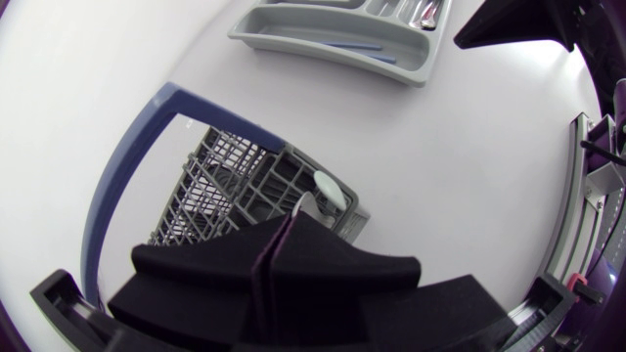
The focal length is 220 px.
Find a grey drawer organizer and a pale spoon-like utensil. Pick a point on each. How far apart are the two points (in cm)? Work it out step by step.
Grey drawer organizer: at (333, 48), depth ~ 26.0 cm
Pale spoon-like utensil: at (328, 186), depth ~ 11.6 cm
Offset in the image plane ~ 16.0 cm
Depth offset = 26.0 - 11.6 = 14.4 cm
Distance = sqrt(offset in the image plane**2 + depth offset**2) = sqrt(16.0**2 + 14.4**2) = 21.5 cm
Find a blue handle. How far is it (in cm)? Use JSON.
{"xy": [116, 176], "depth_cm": 7.0}
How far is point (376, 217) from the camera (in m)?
0.23
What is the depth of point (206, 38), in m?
0.52
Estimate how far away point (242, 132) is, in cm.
11.9
